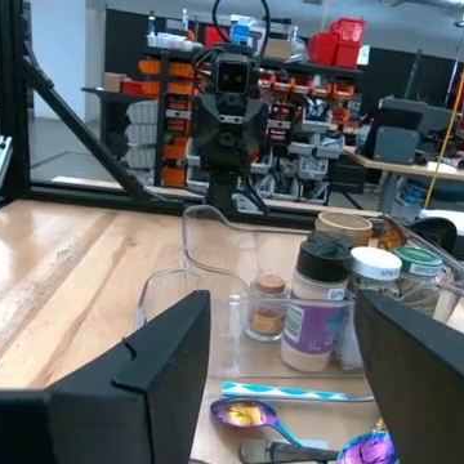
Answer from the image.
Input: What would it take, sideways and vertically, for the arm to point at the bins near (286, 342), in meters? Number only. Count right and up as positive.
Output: (0.031, -0.169)
